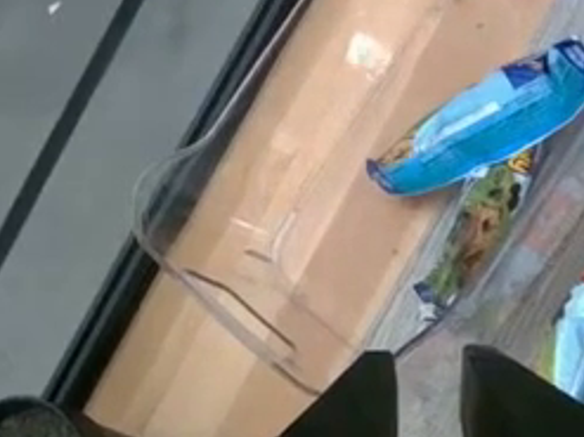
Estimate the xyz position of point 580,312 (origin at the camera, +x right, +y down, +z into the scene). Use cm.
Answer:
(12.7, 4.2, 32.9)

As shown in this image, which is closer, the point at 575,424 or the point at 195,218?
the point at 575,424

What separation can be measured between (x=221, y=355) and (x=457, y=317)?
0.506ft

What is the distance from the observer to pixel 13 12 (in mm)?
2199

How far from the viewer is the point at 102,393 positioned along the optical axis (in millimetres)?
495

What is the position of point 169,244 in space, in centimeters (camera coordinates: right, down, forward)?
(-7.9, 1.7, 50.2)

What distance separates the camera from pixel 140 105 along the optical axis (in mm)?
1818

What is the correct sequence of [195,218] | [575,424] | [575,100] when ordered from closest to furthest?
[575,424], [575,100], [195,218]

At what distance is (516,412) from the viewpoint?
0.262ft

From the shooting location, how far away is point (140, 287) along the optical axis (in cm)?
49.9

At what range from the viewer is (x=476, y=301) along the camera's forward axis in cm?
37.3

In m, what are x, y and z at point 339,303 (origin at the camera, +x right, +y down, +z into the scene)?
(0.027, 0.048, 0.430)

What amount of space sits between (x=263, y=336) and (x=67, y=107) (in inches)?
64.34

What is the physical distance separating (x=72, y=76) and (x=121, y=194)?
41.6 cm

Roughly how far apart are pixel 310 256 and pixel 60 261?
1451mm

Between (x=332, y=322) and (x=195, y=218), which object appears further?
(x=195, y=218)

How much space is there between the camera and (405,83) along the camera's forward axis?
17.91 inches

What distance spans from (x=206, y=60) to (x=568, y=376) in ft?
4.989

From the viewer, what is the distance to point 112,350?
49.8 cm

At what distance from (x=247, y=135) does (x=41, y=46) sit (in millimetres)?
1753

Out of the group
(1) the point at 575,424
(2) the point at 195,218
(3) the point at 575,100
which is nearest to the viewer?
(1) the point at 575,424

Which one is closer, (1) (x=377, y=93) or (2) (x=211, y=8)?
(1) (x=377, y=93)

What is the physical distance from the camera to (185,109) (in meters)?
1.743
